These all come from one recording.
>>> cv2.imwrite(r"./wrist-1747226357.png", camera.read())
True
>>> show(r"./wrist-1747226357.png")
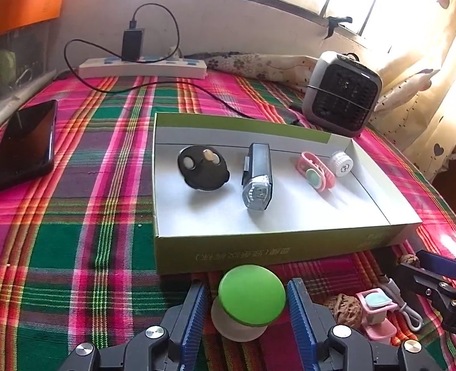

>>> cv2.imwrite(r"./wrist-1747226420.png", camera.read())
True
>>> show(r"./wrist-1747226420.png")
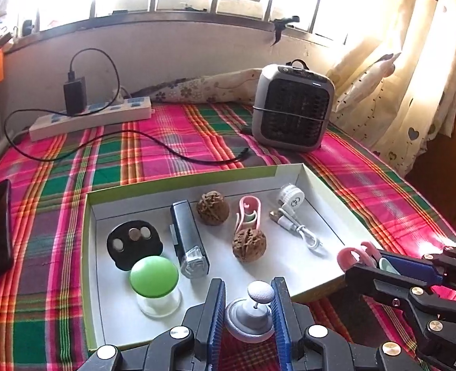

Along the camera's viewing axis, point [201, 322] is 0.08 m out.
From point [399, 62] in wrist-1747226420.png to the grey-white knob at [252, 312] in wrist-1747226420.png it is 0.85 m.
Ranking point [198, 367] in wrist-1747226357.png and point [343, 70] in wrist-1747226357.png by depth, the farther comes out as point [343, 70] in wrist-1747226357.png.
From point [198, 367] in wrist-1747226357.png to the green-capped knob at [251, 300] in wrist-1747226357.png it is 0.05 m.
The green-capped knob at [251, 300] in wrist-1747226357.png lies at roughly 0.10 m from the camera.
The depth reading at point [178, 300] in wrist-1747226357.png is 0.12 m.
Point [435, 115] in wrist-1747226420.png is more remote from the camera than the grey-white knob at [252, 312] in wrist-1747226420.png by 0.54 m.
